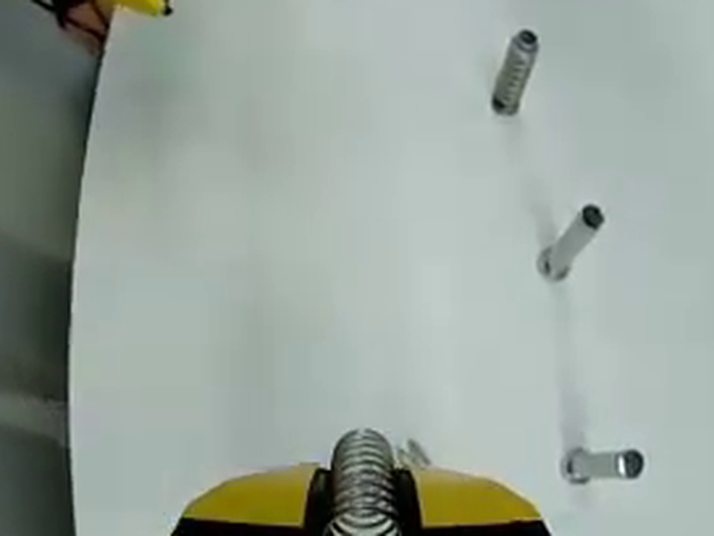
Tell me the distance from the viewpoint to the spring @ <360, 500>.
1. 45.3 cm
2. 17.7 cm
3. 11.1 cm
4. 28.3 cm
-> 3
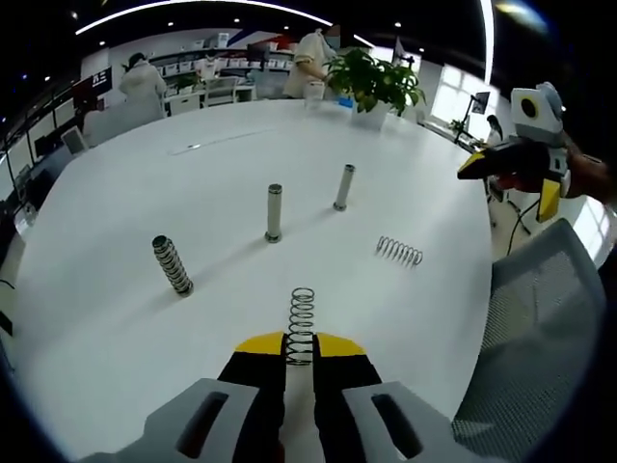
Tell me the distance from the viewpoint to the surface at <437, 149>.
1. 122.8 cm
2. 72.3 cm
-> 2
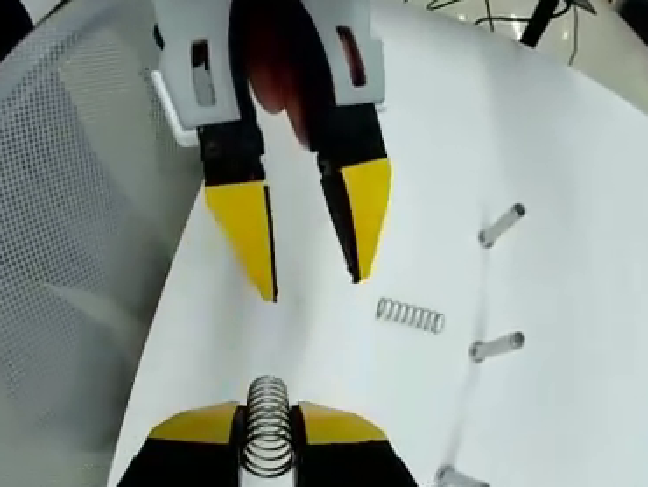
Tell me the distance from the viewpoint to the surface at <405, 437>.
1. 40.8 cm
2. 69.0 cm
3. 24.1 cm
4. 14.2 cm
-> 3
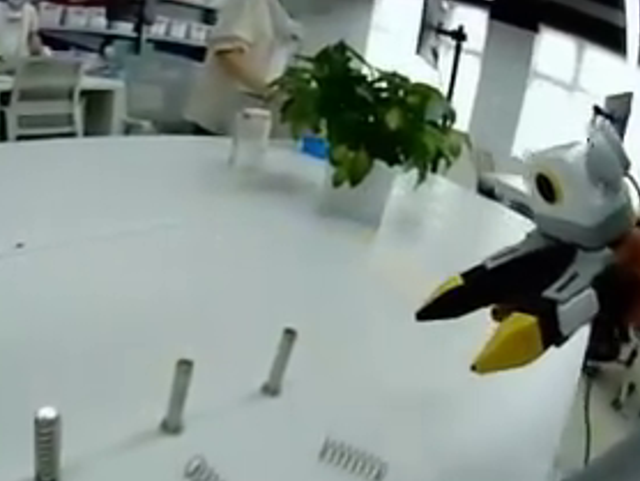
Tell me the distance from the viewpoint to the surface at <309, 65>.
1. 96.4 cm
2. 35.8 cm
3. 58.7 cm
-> 1
